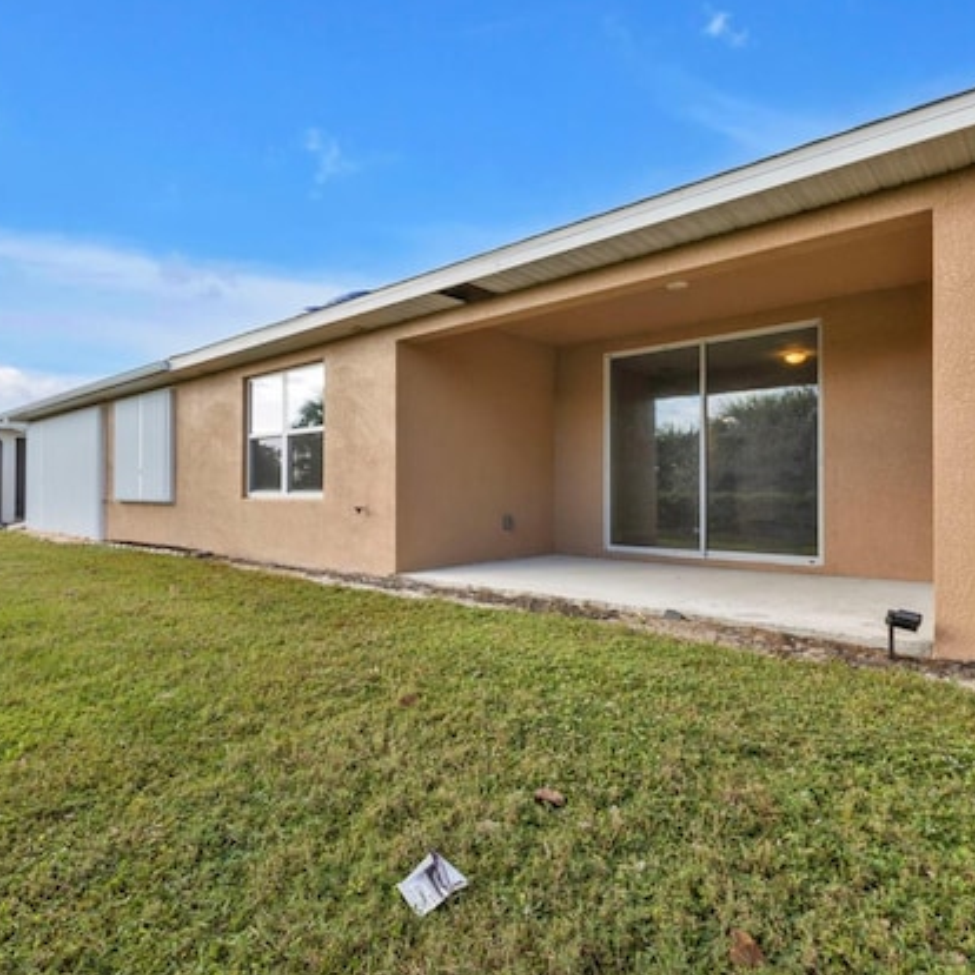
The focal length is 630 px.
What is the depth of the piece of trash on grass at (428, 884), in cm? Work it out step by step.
Endpoints: (410, 909), (454, 865)
Actual size ≈ 16.5 cm
Size in pixels = √((454 − 410)² + (909 − 865)²) = 62 px
Distance = focal length × actual size / size in pixels = 630 × 16.5 / 62 = 167.7 cm
